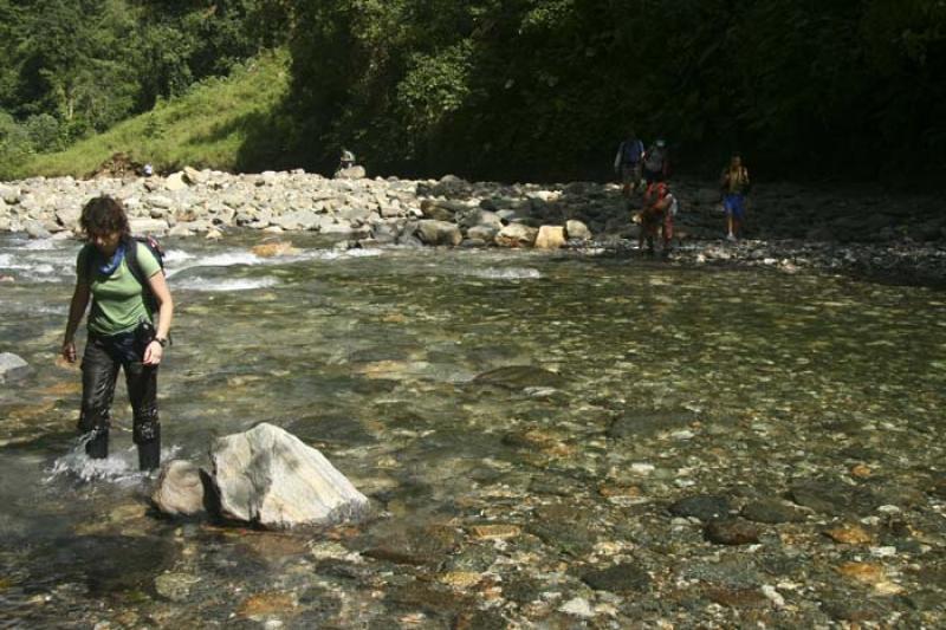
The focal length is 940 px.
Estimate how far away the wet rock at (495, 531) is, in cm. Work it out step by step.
Opposite edges: (470, 532), (521, 531)
True span ≈ 26.5 cm
Apparent span = sqrt((521 - 470)^2 + (532 - 531)^2) = 51 px
Depth = focal length * true span / apparent span = 940 * 26.5 / 51 = 488.4 cm
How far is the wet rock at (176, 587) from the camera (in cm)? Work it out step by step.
Opposite edges: (154, 579), (196, 584)
True span ≈ 19.1 cm
Apparent span = sqrt((196 - 154)^2 + (584 - 579)^2) = 42 px
Depth = focal length * true span / apparent span = 940 * 19.1 / 42 = 427.5 cm
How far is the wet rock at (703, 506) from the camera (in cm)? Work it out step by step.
Opposite edges: (667, 508), (731, 508)
True span ≈ 35.0 cm
Apparent span = 731 - 667 = 64 px
Depth = focal length * true span / apparent span = 940 * 35.0 / 64 = 514.1 cm
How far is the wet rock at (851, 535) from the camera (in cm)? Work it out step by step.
Opposite edges: (825, 530), (871, 537)
True span ≈ 24.3 cm
Apparent span = sqrt((871 - 825)^2 + (537 - 530)^2) = 47 px
Depth = focal length * true span / apparent span = 940 * 24.3 / 47 = 486.0 cm
